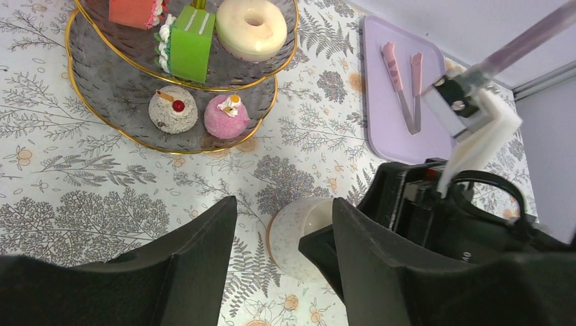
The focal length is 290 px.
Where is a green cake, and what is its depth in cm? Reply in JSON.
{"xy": [185, 34], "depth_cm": 22.1}
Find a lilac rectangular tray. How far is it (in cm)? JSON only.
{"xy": [399, 146], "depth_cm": 51.8}
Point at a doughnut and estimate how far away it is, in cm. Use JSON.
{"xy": [250, 23], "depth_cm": 27.5}
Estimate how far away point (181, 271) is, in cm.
7.4
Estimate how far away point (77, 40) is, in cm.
31.4
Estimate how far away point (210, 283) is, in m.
0.10
